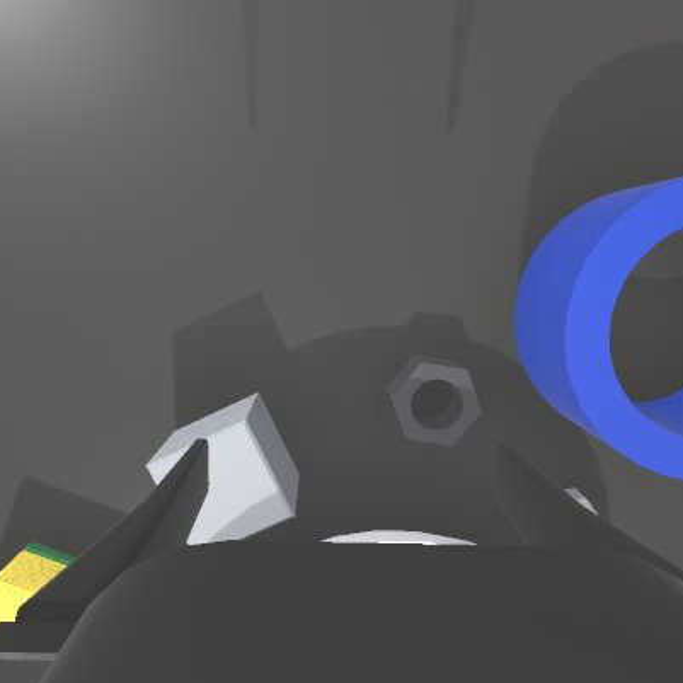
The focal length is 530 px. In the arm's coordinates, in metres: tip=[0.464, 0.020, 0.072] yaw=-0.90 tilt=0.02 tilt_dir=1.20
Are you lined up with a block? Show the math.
Block: pixel (237, 472)
Going straight down, the gripper lands at: (339, 380)
Error right in the image ≈ -0.037 m
Error up in the image ≈ -0.026 m
Image right, in the arm's axes = (cos(yaw), sin(yaw)) = (cos(-0.90), sin(-0.90)) = (0.622, -0.783)
Image up, in the arm's axes = (-sin(yaw), cos(yaw)) = (0.783, 0.622)
Move = error right × image right + error up × image up = -0.037 × (0.622, -0.783) + (-0.026) × (0.783, 0.622) = (-0.043, 0.013) m
Target = tip + move = (0.464, 0.020) + (-0.043, 0.013) = (0.421, 0.033) m
Distance to move = √((-0.043)² + 0.013²) = 0.045 m
Lined up (within 0.02 m)? 0.045 ≥ 0.02, so no
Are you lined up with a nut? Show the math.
Nut: pixel (447, 419)
Going straight down, the gripper lands at: (339, 380)
Error right in the image ≈ 0.046 m
Error up in the image ≈ -0.013 m
Image right, in the arm's axes = (cos(yaw), sin(yaw)) = (cos(-0.90), sin(-0.90)) = (0.622, -0.783)
Image up, in the arm's axes = (-sin(yaw), cos(yaw)) = (0.783, 0.622)
Move = error right × image right + error up × image up = 0.046 × (0.622, -0.783) + (-0.013) × (0.783, 0.622) = (0.018, -0.044) m
Target = tip + move = (0.464, 0.020) + (0.018, -0.044) = (0.482, -0.024) m
Distance to move = √(0.018² + (-0.044)²) = 0.048 m
Lined up (within 0.02 m)? 0.048 ≥ 0.02, so no
